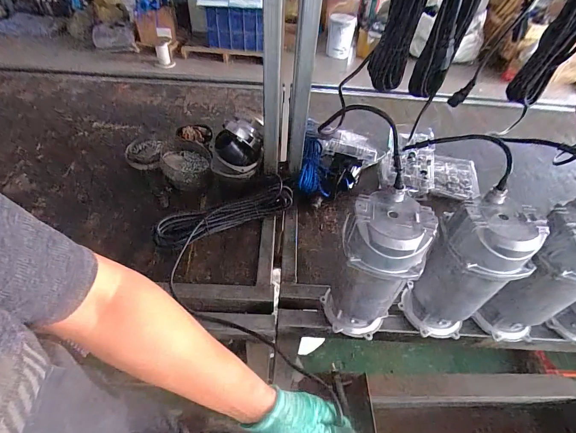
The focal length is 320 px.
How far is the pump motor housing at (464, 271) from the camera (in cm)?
58.1
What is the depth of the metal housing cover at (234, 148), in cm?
83.1
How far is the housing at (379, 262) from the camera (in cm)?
56.7
